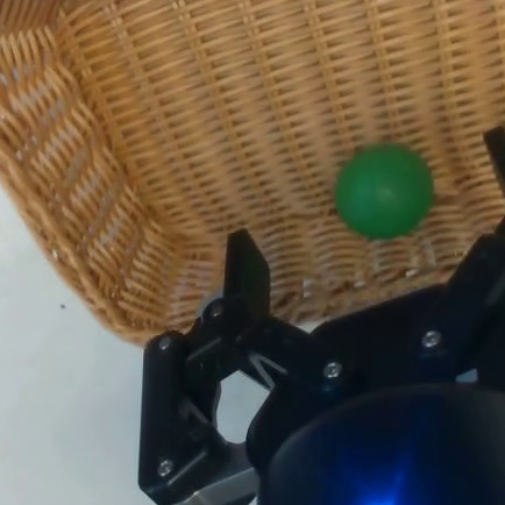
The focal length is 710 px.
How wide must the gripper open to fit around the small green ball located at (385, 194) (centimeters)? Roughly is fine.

about 4 centimeters

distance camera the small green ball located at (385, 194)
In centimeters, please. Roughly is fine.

about 31 centimeters

